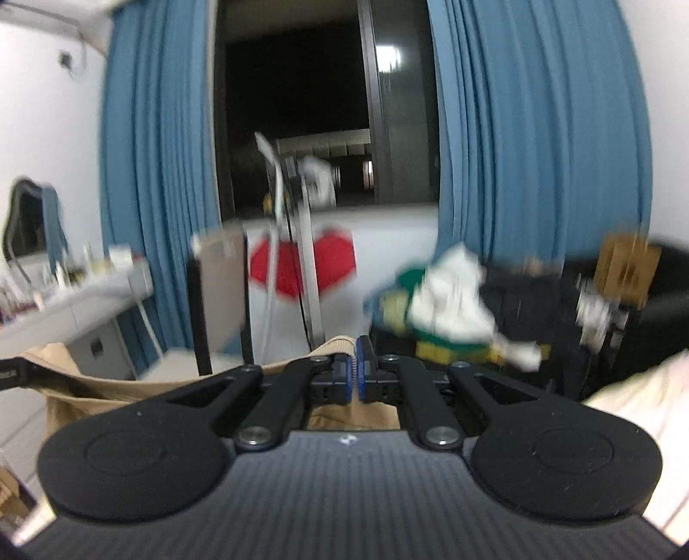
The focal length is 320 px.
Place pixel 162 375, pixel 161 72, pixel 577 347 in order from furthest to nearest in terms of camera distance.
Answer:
pixel 161 72
pixel 162 375
pixel 577 347

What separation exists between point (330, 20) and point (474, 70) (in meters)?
0.851

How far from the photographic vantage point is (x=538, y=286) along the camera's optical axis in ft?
3.058

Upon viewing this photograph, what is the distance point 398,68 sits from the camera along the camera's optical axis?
4.468 ft

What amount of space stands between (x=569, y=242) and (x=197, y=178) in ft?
6.021

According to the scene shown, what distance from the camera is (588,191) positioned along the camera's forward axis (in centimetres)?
118.6

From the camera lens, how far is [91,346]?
128.1cm

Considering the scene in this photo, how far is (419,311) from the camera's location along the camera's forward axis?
1.018 metres

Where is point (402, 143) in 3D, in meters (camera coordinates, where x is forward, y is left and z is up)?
(1.464, -0.258, 0.612)

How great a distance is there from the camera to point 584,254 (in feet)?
4.097

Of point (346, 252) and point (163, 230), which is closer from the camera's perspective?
point (346, 252)

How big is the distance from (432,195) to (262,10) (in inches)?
59.24

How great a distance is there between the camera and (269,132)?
1618 mm

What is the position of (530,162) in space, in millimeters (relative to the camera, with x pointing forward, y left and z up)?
(1208, -809, 474)

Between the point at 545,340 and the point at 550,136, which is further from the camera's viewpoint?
the point at 550,136

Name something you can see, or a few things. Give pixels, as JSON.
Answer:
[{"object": "dark sofa", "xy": [663, 280]}]

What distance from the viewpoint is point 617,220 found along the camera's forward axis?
3.872 feet

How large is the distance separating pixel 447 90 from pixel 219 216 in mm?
1232
